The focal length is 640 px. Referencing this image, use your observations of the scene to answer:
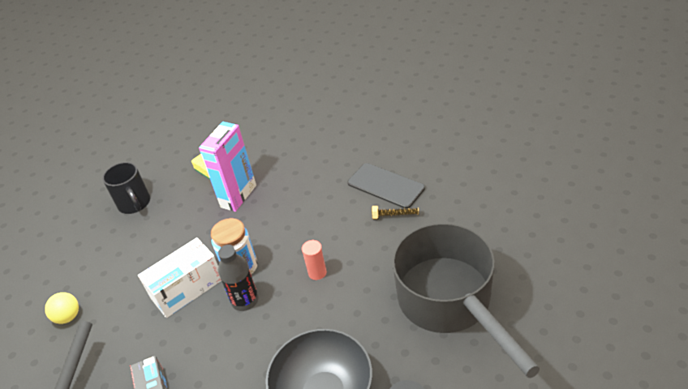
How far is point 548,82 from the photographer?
1550mm

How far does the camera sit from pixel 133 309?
120.4 centimetres

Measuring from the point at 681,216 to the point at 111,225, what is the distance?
1150 mm

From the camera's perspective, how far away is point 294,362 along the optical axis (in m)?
1.059

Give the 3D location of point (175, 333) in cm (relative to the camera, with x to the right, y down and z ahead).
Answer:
(-30.4, 25.1, 115.3)

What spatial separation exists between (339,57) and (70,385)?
1.056 meters

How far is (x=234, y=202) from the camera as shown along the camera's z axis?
4.406ft

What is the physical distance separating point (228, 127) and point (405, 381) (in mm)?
610

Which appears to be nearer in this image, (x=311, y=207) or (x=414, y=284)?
(x=414, y=284)

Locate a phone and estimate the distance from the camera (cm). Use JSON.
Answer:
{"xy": [386, 185], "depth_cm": 134.8}

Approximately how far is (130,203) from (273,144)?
34.9 cm

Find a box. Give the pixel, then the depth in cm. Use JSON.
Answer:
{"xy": [228, 166], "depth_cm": 129.3}

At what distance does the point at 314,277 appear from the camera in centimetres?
119.8

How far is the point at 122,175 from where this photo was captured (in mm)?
1405

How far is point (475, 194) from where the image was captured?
4.305 ft

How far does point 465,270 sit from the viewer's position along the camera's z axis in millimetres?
1172

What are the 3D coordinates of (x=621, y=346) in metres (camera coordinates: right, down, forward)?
(0.447, 0.246, 1.031)

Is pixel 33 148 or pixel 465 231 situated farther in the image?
pixel 33 148

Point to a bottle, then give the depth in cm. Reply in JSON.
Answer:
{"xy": [237, 279], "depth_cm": 110.8}

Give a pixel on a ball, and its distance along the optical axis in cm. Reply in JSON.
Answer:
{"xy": [62, 308], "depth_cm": 116.4}

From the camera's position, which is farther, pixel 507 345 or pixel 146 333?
pixel 146 333
